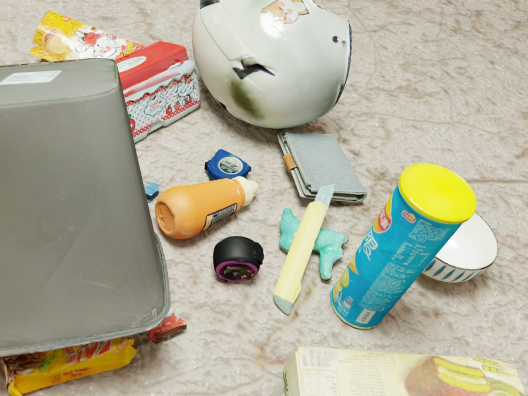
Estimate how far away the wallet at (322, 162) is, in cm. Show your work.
Edges: (279, 133), (365, 196)
Actual size parallel to the image plane ≈ 15.8 cm
Size in the image = √((365 − 279)² + (196 − 133)²) = 107 px
Focal length ≈ 500 px
Depth = focal length × actual size ÷ size in the image = 500 × 15.8 ÷ 107 = 73.8 cm
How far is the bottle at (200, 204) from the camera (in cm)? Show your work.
Edges: (154, 209), (256, 193)
Actual size parallel to the image plane ≈ 13.3 cm
Size in the image = √((256 − 154)² + (209 − 193)²) = 103 px
Depth = focal length × actual size ÷ size in the image = 500 × 13.3 ÷ 103 = 64.6 cm
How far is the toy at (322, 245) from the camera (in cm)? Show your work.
Edges: (279, 226), (343, 256)
Actual size parallel to the image plane ≈ 9.0 cm
Size in the image = √((343 − 279)² + (256 − 226)²) = 71 px
Depth = focal length × actual size ÷ size in the image = 500 × 9.0 ÷ 71 = 63.4 cm
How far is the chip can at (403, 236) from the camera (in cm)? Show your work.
Edges: (456, 174), (335, 313)
Actual size parallel to the image plane ≈ 19.7 cm
Size in the image = √((456 − 335)² + (313 − 174)²) = 184 px
Depth = focal length × actual size ÷ size in the image = 500 × 19.7 ÷ 184 = 53.5 cm
